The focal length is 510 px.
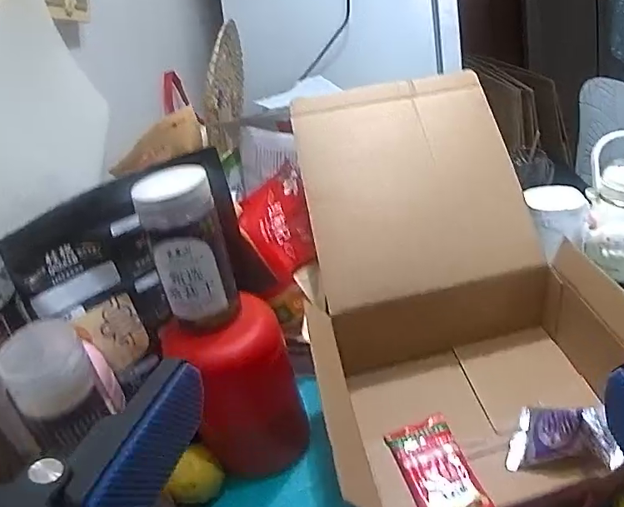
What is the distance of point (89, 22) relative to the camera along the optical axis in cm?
58.9

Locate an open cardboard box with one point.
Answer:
(443, 286)

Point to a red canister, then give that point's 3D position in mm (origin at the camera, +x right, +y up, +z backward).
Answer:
(235, 386), at (-61, -103, -384)

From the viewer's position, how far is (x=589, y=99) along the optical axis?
2.820 ft

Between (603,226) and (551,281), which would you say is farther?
(603,226)

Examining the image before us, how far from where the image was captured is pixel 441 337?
1.695 feet

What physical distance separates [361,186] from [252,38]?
66.3cm

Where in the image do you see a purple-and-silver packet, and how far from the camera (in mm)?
(560,436), 364 mm

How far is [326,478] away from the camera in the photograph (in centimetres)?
43.2

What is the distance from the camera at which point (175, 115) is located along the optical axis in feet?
1.447

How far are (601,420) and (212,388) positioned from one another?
307 mm

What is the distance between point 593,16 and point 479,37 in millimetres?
1138

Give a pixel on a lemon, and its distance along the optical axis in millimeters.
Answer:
(193, 474), 409 millimeters

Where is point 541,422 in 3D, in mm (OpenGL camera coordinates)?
(190, -149, -389)

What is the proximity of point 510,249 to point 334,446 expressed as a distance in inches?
11.38

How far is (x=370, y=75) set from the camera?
1.049 m

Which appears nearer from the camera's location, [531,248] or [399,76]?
[531,248]

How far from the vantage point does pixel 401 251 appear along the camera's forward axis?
500mm

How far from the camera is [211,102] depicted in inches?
26.54

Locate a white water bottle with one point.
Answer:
(622, 211)

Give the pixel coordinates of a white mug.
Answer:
(556, 211)

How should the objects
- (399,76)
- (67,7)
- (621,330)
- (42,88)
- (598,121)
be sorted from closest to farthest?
1. (621,330)
2. (42,88)
3. (67,7)
4. (598,121)
5. (399,76)

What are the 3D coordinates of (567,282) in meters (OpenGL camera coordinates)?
(0.248, -0.032, -0.456)
